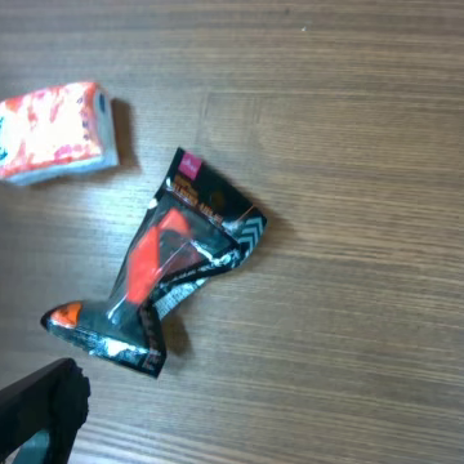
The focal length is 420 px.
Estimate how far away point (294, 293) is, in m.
0.259
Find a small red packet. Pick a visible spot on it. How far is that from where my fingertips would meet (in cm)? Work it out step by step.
Where the fingertips would meet: at (290, 381), depth ≈ 9.5 cm
Small red packet: at (52, 124), depth ≈ 25.4 cm
Ahead = object depth − fingertip depth = 25.4 − 9.5 = 15.9 cm
Right of the fingertips ≈ -14.8 cm
Down from the fingertips ≈ -10.1 cm
Distance = √(ahead² + right² + down²) = √(15.9² + (-14.8)² + (-10.1)²) = 24.0 cm
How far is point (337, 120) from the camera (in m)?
0.270
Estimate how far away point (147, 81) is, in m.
0.288
